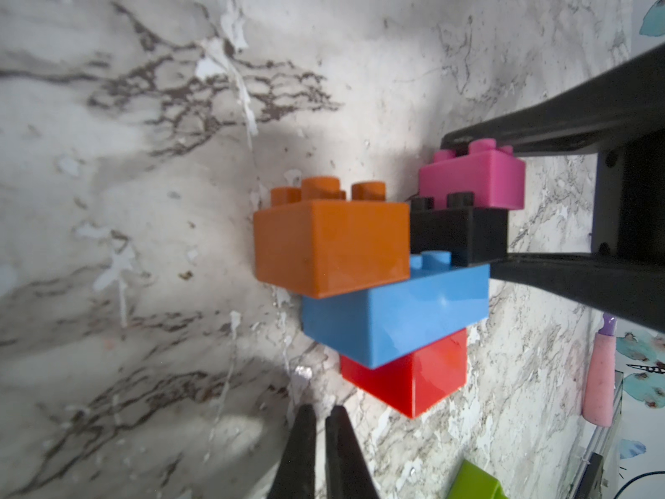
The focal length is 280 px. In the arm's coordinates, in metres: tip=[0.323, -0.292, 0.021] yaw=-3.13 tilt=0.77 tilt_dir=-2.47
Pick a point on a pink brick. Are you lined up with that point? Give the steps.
Pink brick: at (487, 173)
Going straight down, the gripper lands at: (308, 408)
Error right in the picture ≈ 0.042 m
Error up in the picture ≈ 0.076 m
Picture right, in the arm's axes = (cos(yaw), sin(yaw)) = (cos(-3.13), sin(-3.13)) = (-1.000, -0.012)
Picture up, in the arm's axes = (-sin(yaw), cos(yaw)) = (0.012, -1.000)
Move = error right × picture right + error up × picture up = 0.042 × (-1.000, -0.012) + 0.076 × (0.012, -1.000) = (-0.041, -0.077) m
Goal = tip + move = (0.323, -0.292) + (-0.041, -0.077) = (0.282, -0.369) m
Distance to move = √((-0.041)² + (-0.077)²) = 0.087 m
Lined up (within 0.02 m)? 0.087 ≥ 0.02, so no
